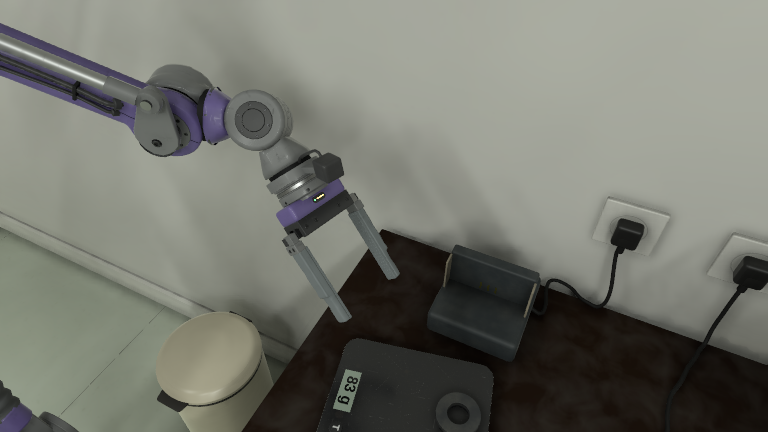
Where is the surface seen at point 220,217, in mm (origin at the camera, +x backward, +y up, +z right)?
(-1266, -4, -400)

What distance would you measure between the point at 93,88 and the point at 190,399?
840 millimetres

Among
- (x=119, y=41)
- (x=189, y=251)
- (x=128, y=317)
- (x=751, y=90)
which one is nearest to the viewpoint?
(x=751, y=90)

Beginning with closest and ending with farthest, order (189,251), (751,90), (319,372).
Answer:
(751,90), (319,372), (189,251)

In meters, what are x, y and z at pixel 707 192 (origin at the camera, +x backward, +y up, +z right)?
(-0.667, 0.030, 0.418)

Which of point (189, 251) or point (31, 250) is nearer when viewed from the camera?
point (189, 251)

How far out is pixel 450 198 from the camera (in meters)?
0.878

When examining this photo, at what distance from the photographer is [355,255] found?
111.1 centimetres

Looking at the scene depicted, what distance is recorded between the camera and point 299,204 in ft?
1.927

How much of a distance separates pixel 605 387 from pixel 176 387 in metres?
0.914

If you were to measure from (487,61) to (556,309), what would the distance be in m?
0.413

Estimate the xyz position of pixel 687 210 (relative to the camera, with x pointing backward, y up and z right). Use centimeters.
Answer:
(-69.6, 0.7, 40.9)

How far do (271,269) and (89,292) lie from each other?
0.927m

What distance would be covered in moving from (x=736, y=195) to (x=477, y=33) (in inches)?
15.22

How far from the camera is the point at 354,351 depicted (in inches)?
30.07

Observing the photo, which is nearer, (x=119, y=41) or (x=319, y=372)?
(x=319, y=372)

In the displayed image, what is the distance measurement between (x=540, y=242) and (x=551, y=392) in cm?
23.8

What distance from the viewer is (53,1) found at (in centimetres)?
102.3

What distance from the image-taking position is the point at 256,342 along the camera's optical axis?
1.268m

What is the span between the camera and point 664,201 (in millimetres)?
703

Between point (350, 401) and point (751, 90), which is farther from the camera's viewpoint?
point (350, 401)

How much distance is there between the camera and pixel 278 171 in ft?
1.909

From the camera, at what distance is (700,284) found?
0.762 meters
